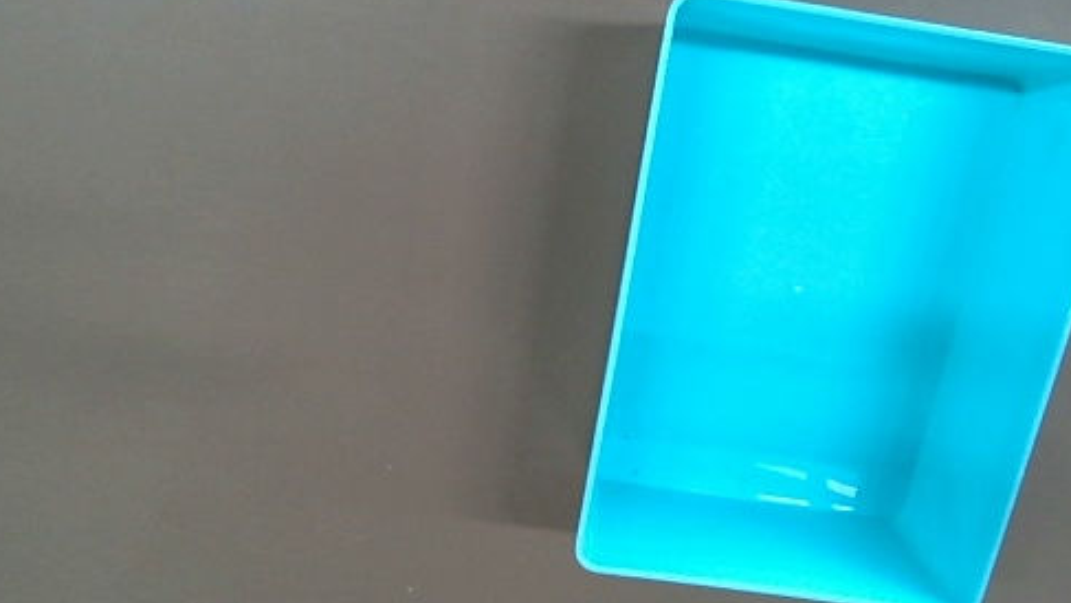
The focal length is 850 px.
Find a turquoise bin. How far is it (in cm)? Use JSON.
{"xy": [869, 212], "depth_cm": 53.4}
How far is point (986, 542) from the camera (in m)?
0.484
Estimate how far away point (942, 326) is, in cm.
55.2
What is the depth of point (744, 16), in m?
0.439
